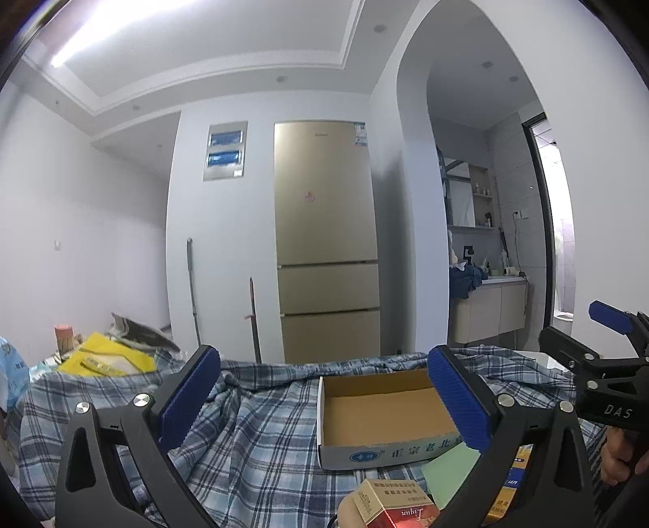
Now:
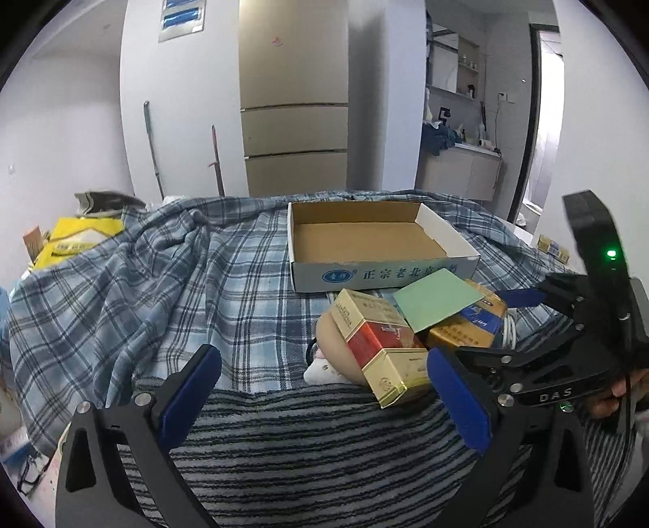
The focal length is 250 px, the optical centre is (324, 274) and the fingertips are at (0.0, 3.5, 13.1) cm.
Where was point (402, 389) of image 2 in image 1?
out of view
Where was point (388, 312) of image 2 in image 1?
[412, 494]
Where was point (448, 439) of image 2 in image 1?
out of view
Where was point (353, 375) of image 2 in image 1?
out of view
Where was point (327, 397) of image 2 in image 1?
out of view
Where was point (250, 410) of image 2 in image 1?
out of view
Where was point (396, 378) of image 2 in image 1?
out of view
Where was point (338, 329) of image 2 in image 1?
[359, 513]
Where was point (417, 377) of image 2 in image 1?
out of view
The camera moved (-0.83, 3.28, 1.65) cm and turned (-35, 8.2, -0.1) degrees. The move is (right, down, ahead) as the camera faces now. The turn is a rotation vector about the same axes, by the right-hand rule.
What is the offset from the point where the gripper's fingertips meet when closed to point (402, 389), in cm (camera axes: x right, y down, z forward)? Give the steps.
In image 1: out of view, so can't triangulate
Estimated depth ≈ 12.2 cm
Right of the camera ≈ 4.3 cm
Down from the camera ≈ 6.3 cm
From the fingertips = (right, down, depth) - fingertips = (4.3, 6.3, 12.2) - (0.0, 3.5, 13.1) = (4.3, 2.8, -0.9) cm
If I closed now, would that point be between the fingertips? no
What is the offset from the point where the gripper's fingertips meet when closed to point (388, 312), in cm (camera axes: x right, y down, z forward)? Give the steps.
In image 1: (412, 494)
Lens distortion: too large to triangulate
Estimated depth ≈ 18.5 cm
Right of the camera ≈ 4.9 cm
Down from the camera ≈ 2.9 cm
From the fingertips = (right, down, depth) - fingertips = (4.9, 2.9, 18.5) - (0.0, 3.5, 13.1) = (4.9, -0.6, 5.4) cm
If I closed now, would that point be between the fingertips? no
